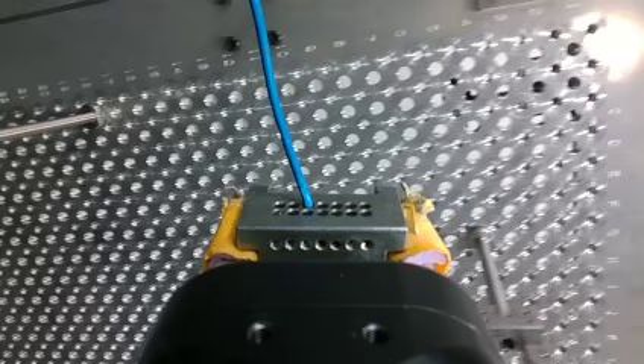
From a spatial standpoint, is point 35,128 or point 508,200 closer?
point 35,128

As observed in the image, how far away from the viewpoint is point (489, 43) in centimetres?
29.5

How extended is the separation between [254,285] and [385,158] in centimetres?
26.3

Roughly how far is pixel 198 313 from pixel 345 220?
46 millimetres

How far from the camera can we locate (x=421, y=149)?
0.330 m

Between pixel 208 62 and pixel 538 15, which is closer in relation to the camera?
pixel 538 15

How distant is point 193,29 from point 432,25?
164 millimetres

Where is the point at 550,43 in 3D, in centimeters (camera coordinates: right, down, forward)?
(14.5, -9.7, 29.3)

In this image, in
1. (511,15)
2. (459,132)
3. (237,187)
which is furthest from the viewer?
(237,187)

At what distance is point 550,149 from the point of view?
12.35 inches

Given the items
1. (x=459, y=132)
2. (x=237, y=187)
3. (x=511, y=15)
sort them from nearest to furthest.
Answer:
1. (x=511, y=15)
2. (x=459, y=132)
3. (x=237, y=187)

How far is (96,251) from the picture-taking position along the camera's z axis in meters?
0.400

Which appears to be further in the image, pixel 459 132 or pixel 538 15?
pixel 459 132

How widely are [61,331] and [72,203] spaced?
0.136 metres

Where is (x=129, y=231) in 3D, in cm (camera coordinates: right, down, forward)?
(-16.3, 3.1, 38.6)

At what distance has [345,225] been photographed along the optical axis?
11.0 centimetres

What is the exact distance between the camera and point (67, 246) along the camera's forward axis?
15.93 inches

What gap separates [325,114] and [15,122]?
0.261m

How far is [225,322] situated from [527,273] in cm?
32.1

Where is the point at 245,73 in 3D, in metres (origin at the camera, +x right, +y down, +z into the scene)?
(-0.056, -0.086, 0.326)

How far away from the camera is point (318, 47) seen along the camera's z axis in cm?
31.0

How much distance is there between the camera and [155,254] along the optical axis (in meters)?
0.386

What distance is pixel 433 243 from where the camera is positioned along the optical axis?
0.372 ft
